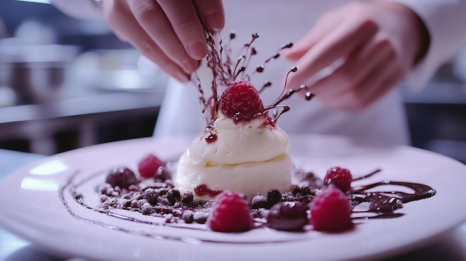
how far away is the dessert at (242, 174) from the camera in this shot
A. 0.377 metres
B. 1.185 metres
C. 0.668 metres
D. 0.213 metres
A
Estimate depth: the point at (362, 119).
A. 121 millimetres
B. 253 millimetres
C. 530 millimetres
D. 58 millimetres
C
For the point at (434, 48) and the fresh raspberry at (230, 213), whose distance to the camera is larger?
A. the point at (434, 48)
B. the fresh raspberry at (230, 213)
A
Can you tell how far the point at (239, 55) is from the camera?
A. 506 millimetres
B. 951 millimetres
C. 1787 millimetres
A
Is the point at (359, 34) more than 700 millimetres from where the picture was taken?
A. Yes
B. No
B
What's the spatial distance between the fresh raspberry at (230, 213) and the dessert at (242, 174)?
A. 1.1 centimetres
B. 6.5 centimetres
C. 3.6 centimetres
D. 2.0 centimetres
B
